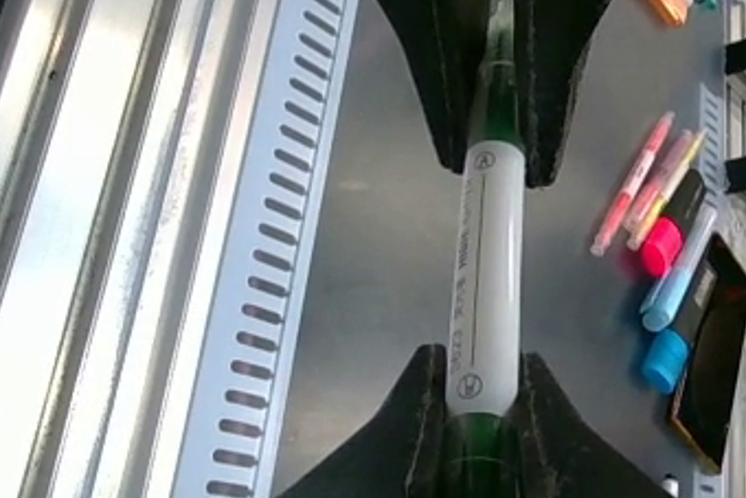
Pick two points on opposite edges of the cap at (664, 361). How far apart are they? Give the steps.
Actual size ~ 3.8 cm
Endpoints: (654, 388), (676, 333)
Size in the image = sqrt((676 - 654)**2 + (388 - 333)**2) = 59 px
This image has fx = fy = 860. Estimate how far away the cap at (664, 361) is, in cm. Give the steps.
Distance = focal length * actual size / size in the image = 860 * 3.8 / 59 = 55.4 cm
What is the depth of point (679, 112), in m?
0.636
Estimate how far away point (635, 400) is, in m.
0.529
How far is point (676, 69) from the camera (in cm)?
64.4
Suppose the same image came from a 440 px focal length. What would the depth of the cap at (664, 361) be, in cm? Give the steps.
Distance = focal length * actual size / size in the image = 440 * 3.8 / 59 = 28.3 cm
